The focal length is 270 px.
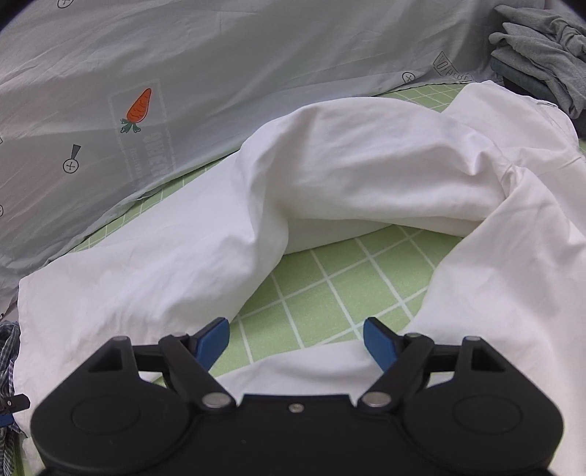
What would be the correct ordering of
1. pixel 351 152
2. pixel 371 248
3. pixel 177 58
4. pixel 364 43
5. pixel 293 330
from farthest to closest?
pixel 364 43 > pixel 177 58 > pixel 371 248 > pixel 293 330 > pixel 351 152

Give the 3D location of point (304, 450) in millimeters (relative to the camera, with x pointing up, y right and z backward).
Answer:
(-37, 1, -41)

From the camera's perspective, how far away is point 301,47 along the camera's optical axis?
33.4 centimetres

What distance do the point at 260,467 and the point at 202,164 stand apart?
0.403 m

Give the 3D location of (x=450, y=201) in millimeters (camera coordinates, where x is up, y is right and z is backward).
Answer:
(37, 107, -169)

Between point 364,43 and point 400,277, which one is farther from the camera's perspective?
point 364,43

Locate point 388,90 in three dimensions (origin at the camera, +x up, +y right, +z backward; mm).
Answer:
(288, 157, -397)

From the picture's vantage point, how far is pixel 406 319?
17.5cm

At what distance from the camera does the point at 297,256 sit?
0.756 feet

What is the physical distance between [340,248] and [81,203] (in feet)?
1.381

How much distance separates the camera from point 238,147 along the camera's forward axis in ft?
1.232

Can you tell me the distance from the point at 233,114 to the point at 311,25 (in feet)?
0.630

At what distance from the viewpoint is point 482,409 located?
44mm

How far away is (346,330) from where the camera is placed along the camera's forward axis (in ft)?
0.596

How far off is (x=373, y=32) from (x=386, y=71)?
0.081 metres

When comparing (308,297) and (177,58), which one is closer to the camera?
(308,297)

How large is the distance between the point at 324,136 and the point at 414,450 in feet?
0.541

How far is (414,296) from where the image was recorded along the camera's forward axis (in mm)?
184

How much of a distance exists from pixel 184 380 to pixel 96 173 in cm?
42.3

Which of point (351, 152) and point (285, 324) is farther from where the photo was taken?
point (285, 324)

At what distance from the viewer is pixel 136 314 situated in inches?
6.43

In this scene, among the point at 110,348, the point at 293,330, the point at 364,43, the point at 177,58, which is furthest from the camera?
the point at 364,43

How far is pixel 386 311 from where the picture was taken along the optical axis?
0.183m
